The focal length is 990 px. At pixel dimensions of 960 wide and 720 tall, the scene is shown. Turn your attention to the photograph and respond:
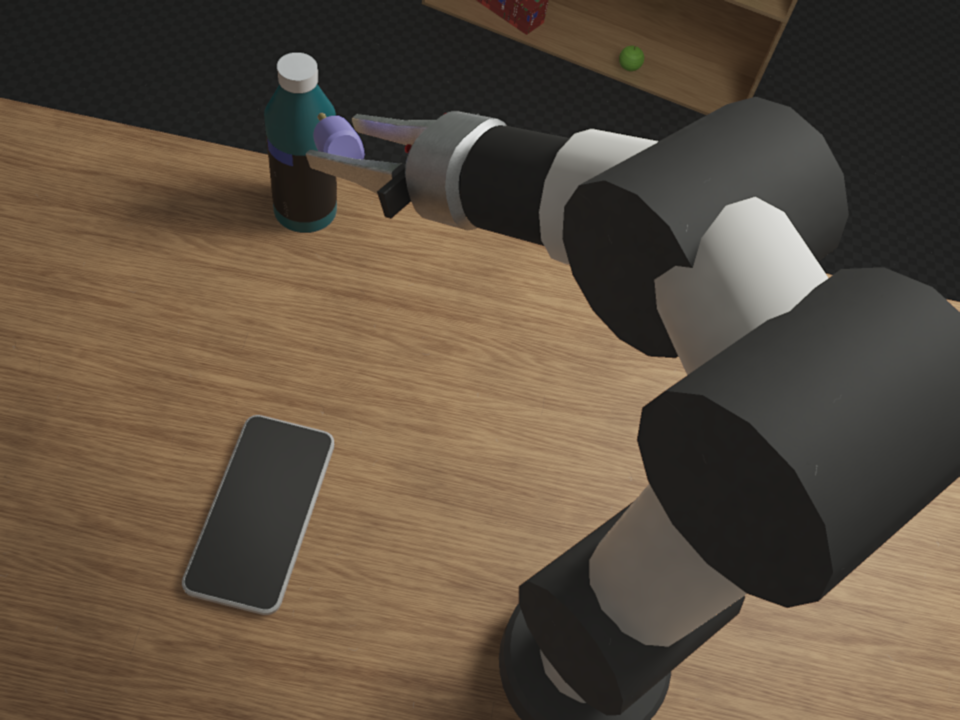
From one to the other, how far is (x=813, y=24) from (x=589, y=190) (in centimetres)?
239.9

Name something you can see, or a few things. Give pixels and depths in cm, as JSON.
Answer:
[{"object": "phone", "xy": [259, 516], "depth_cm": 73.6}, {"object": "plug", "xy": [337, 137], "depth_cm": 58.3}]

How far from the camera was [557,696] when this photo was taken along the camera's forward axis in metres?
0.666

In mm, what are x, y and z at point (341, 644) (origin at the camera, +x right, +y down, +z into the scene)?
(-98, 201, 702)

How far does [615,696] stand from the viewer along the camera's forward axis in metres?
0.543

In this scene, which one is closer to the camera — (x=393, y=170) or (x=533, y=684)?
(x=393, y=170)

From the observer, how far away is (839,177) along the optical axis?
0.449 meters

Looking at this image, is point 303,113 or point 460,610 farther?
point 303,113

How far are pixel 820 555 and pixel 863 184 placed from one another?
7.062ft

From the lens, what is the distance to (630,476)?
79.7 cm

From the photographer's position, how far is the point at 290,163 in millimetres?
811

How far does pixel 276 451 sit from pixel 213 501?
2.36 inches

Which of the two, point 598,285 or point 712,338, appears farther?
point 598,285

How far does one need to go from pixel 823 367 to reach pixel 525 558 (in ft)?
1.475

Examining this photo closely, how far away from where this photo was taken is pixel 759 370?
33.8 cm

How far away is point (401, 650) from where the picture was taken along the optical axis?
0.705m

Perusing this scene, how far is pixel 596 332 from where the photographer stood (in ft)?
2.843

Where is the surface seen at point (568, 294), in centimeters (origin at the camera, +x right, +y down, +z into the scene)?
(7.9, -5.8, 88.5)
